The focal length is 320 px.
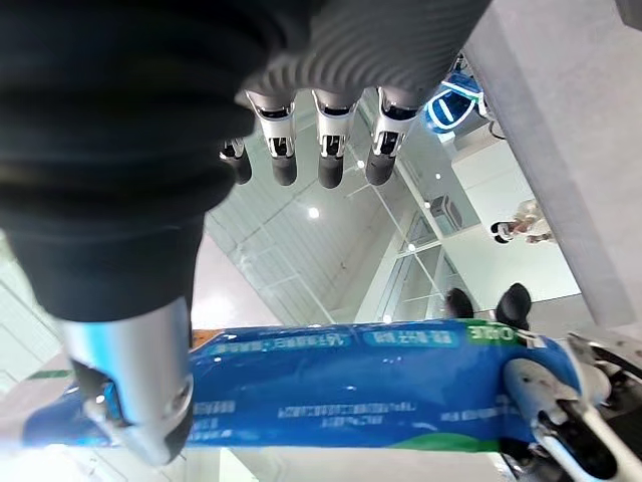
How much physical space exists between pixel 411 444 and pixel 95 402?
0.094m

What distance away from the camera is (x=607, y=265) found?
0.453 meters

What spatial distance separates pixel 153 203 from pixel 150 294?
0.74 inches

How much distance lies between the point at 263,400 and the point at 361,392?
3.4cm

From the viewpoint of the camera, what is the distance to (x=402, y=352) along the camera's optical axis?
116 mm

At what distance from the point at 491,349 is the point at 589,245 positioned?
477mm

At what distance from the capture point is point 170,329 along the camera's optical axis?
6.7 cm

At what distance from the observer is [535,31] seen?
0.356 meters

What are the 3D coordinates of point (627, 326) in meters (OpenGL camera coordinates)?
(0.500, -0.108, -0.482)

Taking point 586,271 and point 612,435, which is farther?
point 586,271

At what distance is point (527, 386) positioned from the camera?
10.8 centimetres

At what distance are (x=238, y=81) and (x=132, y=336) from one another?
0.179 feet

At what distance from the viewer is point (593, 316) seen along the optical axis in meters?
0.500

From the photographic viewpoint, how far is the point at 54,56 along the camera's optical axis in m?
0.040

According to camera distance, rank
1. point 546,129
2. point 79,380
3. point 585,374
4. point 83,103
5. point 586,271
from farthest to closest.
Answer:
point 586,271 > point 546,129 > point 585,374 > point 79,380 > point 83,103

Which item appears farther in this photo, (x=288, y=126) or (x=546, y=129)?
(x=546, y=129)

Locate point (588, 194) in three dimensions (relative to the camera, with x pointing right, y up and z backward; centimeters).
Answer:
(37.8, 8.4, -41.9)

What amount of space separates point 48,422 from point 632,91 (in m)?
0.565

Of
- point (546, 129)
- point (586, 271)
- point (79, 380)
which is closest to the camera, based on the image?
point (79, 380)

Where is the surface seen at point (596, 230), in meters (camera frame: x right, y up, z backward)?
(0.406, 0.037, -0.436)

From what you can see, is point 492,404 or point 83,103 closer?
point 83,103

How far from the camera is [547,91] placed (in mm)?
382

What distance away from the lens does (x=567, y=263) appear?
18.73 inches
